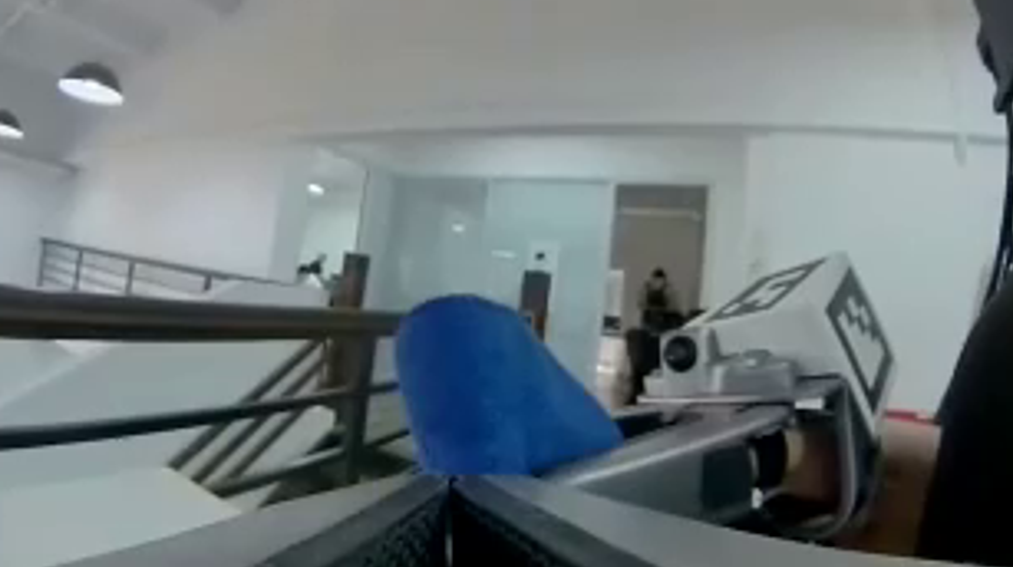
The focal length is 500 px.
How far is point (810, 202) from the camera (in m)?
2.377
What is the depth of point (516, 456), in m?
0.140
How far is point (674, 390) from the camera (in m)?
0.218
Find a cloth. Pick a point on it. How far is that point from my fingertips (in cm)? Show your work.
Where the fingertips would meet: pixel (474, 465), depth ≈ 11.0 cm
Cloth: pixel (486, 397), depth ≈ 14.8 cm
Ahead = object depth - fingertip depth = 14.8 - 11.0 = 3.8 cm
Right of the fingertips ≈ 0.6 cm
Down from the fingertips ≈ -0.4 cm
Straight-line distance = √(ahead² + right² + down²) = √(3.8² + 0.6² + (-0.4)²) = 3.9 cm
